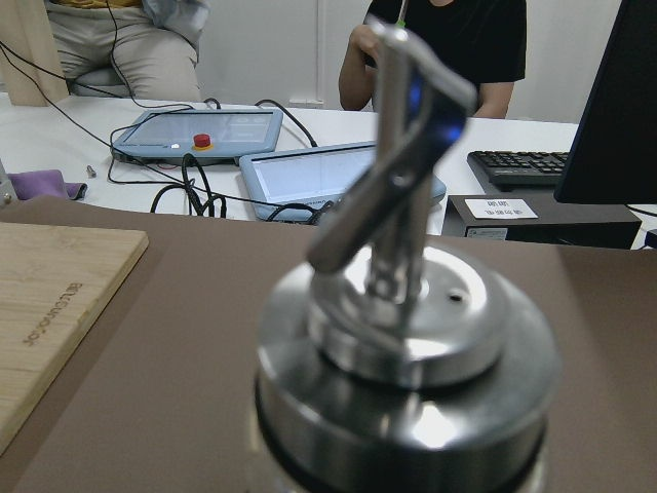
pixel (621, 49) camera depth: 41.4 cm.
measured depth of pixel (325, 302): 14.3 cm.
depth reading for pixel (488, 379): 13.5 cm.
pixel (75, 266) depth: 40.5 cm.
pixel (585, 240) depth: 59.7 cm.
